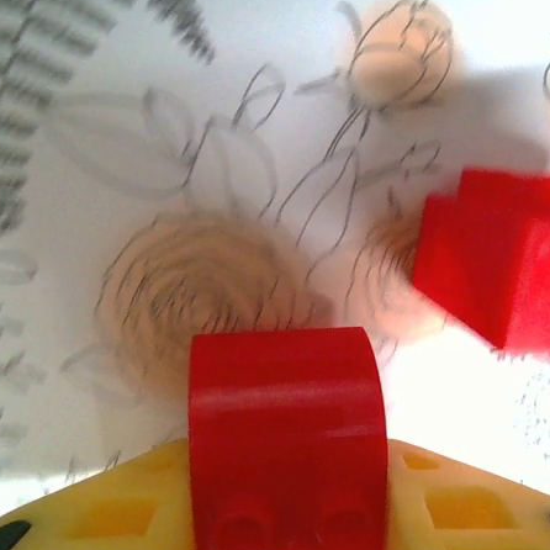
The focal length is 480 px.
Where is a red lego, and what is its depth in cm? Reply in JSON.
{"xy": [289, 453], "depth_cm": 7.3}
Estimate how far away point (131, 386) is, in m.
0.094
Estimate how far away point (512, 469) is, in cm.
11.2
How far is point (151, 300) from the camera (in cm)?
8.9
